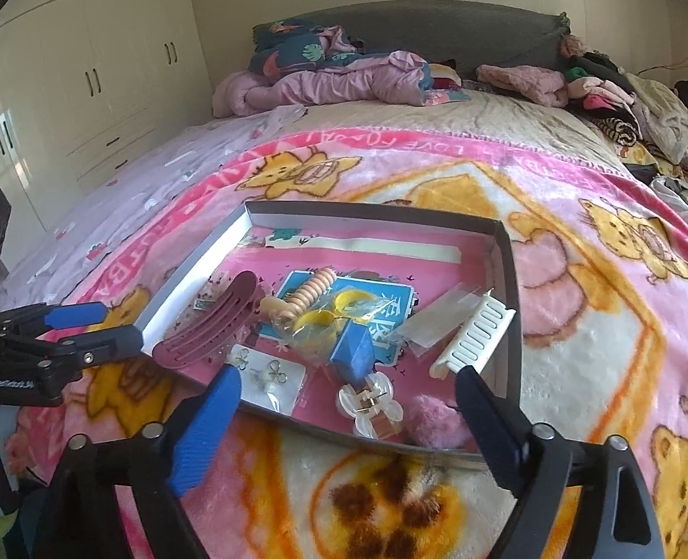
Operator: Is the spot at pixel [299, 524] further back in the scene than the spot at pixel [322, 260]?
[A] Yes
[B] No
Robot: B
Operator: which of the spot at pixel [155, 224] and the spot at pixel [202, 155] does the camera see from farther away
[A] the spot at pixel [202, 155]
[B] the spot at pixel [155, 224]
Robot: A
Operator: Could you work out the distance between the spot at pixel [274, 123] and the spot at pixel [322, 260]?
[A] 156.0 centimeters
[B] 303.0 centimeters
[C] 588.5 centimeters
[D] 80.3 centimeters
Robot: D
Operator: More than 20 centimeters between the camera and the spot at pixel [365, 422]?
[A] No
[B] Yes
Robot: A
